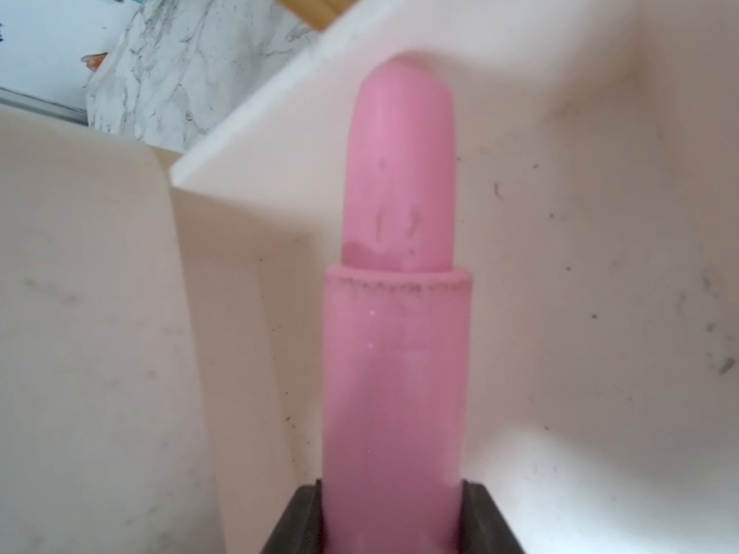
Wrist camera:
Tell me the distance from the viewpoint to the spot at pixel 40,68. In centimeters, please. That's 50.6 cm.
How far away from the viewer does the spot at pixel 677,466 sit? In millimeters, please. 95 mm or so.
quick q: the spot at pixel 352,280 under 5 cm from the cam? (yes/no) no
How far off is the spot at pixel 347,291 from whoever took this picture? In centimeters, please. 7.0 cm.
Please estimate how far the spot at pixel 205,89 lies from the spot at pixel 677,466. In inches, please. Just about 16.6 in.
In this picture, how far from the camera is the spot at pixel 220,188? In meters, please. 0.109 m from the camera.
